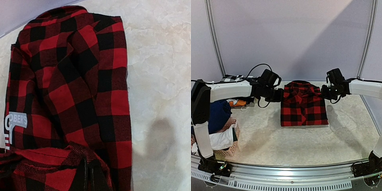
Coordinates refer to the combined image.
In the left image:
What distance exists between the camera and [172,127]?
177 millimetres

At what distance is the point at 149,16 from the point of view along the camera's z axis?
0.22 metres

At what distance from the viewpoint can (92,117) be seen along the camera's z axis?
7.78 inches

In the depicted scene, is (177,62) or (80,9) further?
(80,9)

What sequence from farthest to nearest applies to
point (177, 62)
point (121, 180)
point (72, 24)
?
point (72, 24), point (177, 62), point (121, 180)

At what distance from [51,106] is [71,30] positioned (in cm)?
15.6

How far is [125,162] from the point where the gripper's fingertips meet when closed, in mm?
101

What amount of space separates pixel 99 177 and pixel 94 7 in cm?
31.7

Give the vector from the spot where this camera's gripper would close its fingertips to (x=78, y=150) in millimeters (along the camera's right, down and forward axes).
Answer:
(-8, -12, 1)

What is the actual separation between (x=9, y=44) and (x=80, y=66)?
0.28m

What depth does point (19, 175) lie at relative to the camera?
133 mm

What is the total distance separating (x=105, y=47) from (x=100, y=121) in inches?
4.86

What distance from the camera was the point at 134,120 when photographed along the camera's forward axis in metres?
0.20

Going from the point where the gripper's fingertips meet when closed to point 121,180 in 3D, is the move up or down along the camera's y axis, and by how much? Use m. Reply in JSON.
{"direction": "down", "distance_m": 0.066}

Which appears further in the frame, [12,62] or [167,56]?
[12,62]

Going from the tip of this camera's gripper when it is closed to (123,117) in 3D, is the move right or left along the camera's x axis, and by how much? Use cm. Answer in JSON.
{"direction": "right", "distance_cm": 4.5}

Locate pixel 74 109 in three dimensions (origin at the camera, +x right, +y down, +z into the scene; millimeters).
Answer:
(-33, 22, 210)

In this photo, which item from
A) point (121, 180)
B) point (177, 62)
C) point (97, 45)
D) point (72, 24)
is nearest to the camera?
point (121, 180)

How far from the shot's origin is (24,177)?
13.1 centimetres

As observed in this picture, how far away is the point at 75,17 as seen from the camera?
245mm

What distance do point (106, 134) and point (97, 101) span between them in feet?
0.17

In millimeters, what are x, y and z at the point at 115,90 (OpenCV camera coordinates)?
(30, -7, 199)

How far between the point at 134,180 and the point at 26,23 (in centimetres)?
46.1

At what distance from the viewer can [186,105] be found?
176 mm

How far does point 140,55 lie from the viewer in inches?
8.38

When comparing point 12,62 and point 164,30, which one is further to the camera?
point 12,62

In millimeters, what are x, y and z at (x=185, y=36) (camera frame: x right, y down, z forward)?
(165, -106, 194)
